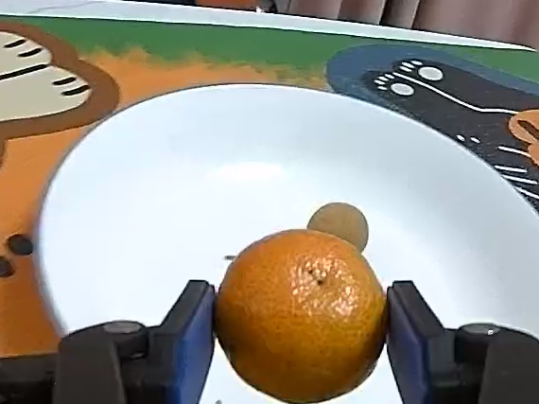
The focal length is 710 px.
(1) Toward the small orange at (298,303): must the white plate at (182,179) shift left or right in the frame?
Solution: right
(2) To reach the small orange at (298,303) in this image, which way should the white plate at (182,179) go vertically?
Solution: down
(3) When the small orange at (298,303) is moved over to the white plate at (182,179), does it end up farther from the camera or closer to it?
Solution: farther
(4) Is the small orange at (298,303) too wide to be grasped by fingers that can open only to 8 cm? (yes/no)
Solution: No.
